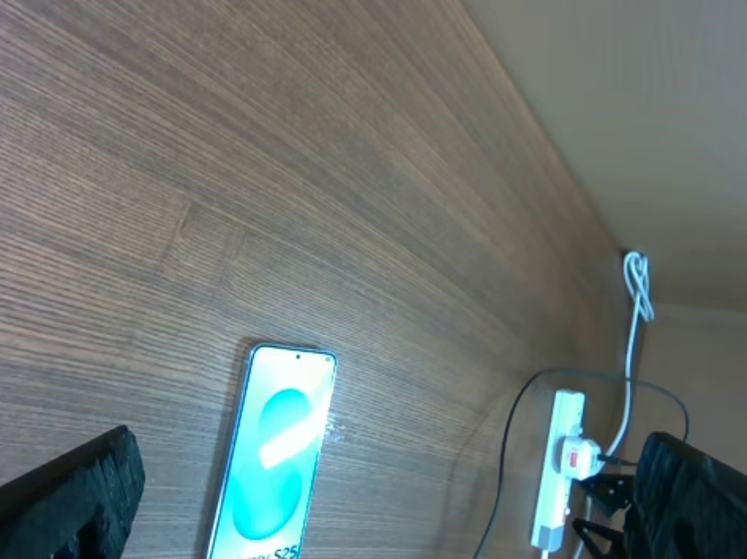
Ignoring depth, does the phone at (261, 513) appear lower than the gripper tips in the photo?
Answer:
yes
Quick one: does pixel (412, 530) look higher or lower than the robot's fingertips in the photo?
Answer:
lower
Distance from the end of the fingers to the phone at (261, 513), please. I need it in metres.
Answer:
0.260 m
